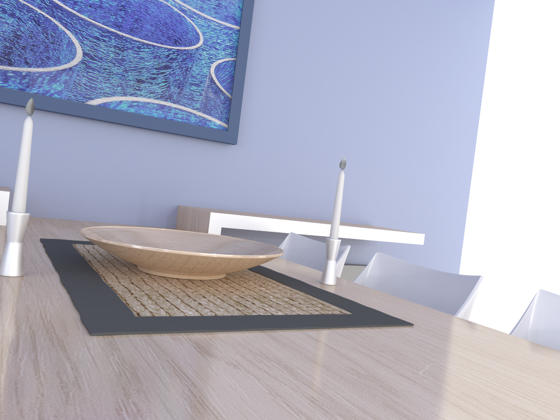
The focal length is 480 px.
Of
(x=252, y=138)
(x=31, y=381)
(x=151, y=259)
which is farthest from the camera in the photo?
(x=252, y=138)

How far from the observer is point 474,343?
0.86m

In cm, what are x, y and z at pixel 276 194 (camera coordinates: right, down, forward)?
(-2, -9, 278)

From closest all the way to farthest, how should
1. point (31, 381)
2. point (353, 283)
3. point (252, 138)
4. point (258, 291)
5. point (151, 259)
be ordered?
point (31, 381)
point (151, 259)
point (258, 291)
point (353, 283)
point (252, 138)

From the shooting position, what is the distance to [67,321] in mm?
693

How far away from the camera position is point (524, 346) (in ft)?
2.88

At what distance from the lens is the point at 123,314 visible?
75 cm

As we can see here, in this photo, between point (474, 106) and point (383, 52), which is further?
point (474, 106)

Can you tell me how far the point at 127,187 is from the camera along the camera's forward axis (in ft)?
7.78

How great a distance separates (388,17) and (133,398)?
10.1 feet

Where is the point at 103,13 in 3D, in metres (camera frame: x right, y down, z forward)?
(-0.80, -0.89, 2.20)

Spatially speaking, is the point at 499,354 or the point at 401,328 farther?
the point at 401,328

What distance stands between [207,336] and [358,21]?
8.84 ft

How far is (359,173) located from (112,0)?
5.54ft

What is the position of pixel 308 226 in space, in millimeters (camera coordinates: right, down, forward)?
(137, 81, 2356)

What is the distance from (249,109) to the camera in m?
2.66

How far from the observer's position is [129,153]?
237 cm

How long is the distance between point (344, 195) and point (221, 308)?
2220 mm

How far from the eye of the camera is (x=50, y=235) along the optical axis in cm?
160

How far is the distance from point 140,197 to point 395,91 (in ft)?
5.82

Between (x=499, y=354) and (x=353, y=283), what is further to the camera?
(x=353, y=283)

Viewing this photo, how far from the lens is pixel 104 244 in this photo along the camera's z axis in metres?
1.01

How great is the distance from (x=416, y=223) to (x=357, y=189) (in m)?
0.58
